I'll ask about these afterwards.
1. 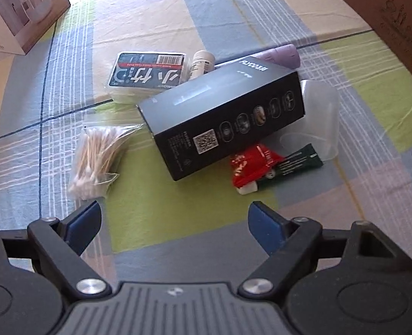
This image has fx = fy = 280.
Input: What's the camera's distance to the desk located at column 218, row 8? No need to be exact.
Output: 0.36 m
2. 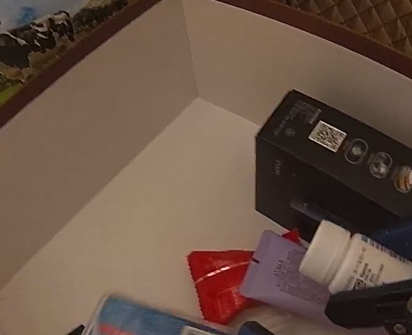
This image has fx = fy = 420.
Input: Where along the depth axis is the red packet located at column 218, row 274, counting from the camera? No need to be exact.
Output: 0.24 m
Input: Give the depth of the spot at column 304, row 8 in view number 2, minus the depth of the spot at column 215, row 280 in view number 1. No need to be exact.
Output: 0.41 m
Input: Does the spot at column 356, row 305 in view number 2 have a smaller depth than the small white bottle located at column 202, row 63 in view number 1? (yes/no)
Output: yes
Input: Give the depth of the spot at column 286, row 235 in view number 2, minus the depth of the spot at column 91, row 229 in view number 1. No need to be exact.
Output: 0.13 m
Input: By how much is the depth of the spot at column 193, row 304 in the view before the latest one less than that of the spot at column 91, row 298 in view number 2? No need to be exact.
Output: 0.19 m
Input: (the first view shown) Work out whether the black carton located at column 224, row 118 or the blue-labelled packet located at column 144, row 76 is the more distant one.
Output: the blue-labelled packet
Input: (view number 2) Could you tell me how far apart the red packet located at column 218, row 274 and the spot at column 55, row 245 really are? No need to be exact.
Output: 0.12 m
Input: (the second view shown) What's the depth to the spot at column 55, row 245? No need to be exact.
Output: 0.28 m
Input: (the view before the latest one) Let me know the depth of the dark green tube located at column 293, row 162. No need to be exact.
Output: 0.24 m
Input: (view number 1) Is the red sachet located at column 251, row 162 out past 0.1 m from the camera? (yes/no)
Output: yes
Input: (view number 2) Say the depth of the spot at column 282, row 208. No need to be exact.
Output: 0.26 m
